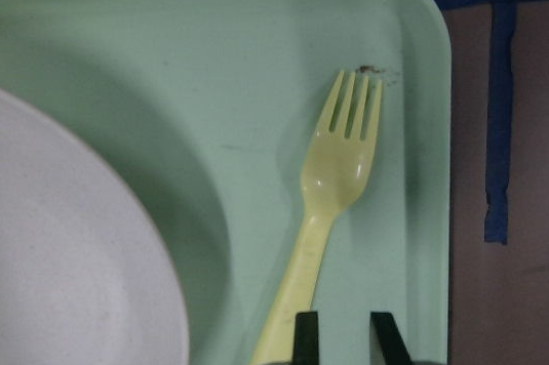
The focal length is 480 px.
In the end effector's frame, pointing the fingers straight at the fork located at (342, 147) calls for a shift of 1 mm to the right and 65 mm up.
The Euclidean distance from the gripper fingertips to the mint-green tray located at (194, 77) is 109 mm.
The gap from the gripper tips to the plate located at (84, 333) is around 112 mm.
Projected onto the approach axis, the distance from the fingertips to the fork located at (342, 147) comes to 30 mm.
